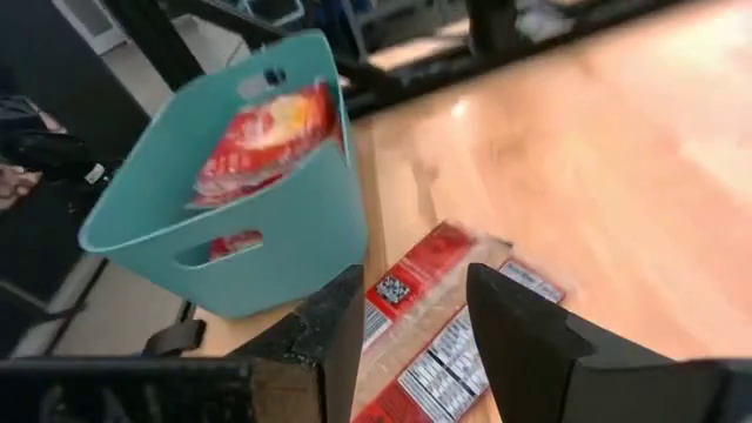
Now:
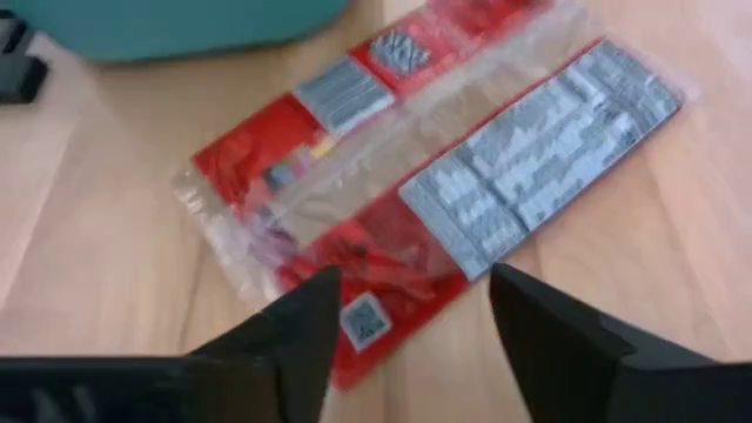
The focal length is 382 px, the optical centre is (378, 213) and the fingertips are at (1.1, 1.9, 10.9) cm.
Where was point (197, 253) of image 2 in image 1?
out of view
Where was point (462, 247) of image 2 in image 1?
[437, 411]
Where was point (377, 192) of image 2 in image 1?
[386, 382]
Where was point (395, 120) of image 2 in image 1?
[392, 335]
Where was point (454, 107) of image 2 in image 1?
[424, 322]
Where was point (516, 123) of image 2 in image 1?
[460, 328]
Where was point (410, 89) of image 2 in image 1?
[400, 315]
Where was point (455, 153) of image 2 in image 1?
[427, 351]
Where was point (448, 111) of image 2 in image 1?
[420, 325]
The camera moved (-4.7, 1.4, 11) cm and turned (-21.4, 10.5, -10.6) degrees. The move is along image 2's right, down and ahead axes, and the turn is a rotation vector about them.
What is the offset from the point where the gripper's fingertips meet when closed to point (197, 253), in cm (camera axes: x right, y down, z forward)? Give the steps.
In image 1: out of view, so can't triangulate
Depth by eye ≈ 13.3 cm
Right of the camera = (x - centre x) × depth / focal length = (197 - 378) × 13.3 / 382 = -6.3 cm
Down from the camera = (y - centre y) × depth / focal length = (253 - 213) × 13.3 / 382 = 1.4 cm
Offset = (right, down, depth) - fingertips = (-6.3, 1.4, 13.3) - (1.1, 1.9, 10.9) = (-7.4, -0.5, 2.4) cm
Between the fingers? no
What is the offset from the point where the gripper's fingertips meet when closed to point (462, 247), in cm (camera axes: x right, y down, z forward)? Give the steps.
In image 1: (437, 411)
Lens distortion: small
Without the rotation = (437, 411) rotated by (21.4, -10.5, 10.6) degrees = (343, 253)
Disparity in x = 343 - 462 = -119 px
Pixels from centre = 343 - 378 = -35 px
Depth = (focal length × move right - pixels from centre × move ahead) / disparity = (382 × (-4.7) - (-35) × 11) / (-119) = (-1795.4 - (-385)) / (-119) = -1410.4 / (-119) = 11.9 cm
Right of the camera = (x - centre x) × depth / focal length = (462 - 378) × 11.9 / 382 = 2.6 cm
Down from the camera = (y - centre y) × depth / focal length = (247 - 213) × 11.9 / 382 = 1.1 cm
Offset = (right, down, depth) - fingertips = (2.6, 1.1, 11.9) - (1.1, 1.9, 10.9) = (1.5, -0.8, 1.0) cm
Between the fingers? maybe
